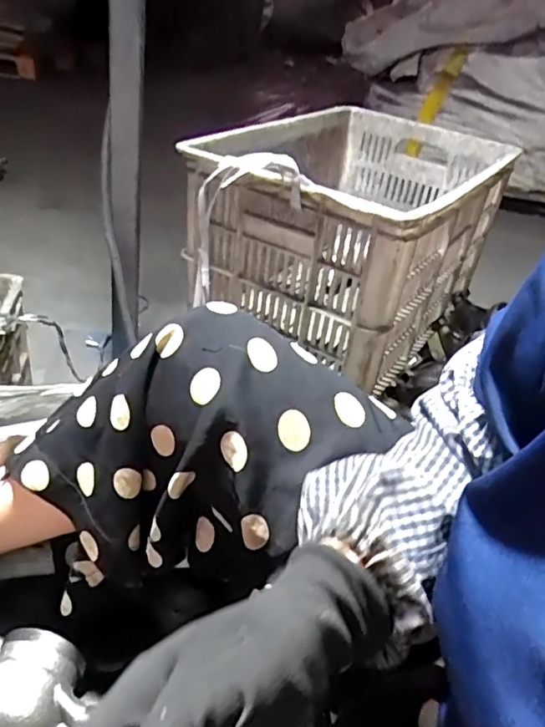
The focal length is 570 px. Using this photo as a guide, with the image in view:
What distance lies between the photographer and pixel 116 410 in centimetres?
42.9

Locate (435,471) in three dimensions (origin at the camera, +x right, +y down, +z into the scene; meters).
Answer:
(0.097, 0.064, 0.338)

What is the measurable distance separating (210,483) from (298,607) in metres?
0.160

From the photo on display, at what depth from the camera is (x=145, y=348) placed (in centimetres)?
43.6

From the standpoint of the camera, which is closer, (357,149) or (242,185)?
(242,185)

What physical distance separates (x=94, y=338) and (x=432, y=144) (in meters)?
0.823

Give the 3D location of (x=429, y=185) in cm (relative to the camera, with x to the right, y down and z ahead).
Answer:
(27.4, -31.0, 99.3)

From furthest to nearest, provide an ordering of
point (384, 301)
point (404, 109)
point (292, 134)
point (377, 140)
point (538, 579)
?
point (404, 109) > point (377, 140) > point (292, 134) > point (384, 301) > point (538, 579)

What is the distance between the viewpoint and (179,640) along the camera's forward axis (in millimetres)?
262

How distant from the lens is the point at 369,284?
632mm

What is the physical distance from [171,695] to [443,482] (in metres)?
0.186

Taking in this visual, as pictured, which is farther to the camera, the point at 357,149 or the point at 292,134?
the point at 357,149

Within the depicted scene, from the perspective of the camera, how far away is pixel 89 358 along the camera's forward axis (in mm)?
1282

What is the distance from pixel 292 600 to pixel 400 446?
13.7cm

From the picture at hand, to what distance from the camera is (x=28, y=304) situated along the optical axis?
1.508 m

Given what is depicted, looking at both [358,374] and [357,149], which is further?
[357,149]

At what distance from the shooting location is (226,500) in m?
0.416

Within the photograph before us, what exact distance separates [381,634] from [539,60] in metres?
2.618

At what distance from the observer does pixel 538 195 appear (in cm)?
230.0

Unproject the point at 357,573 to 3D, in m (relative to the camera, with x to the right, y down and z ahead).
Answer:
(0.042, 0.105, 0.285)

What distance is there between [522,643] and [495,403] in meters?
0.132

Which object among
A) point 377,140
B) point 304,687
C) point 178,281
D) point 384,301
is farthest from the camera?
point 178,281

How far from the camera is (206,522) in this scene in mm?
450
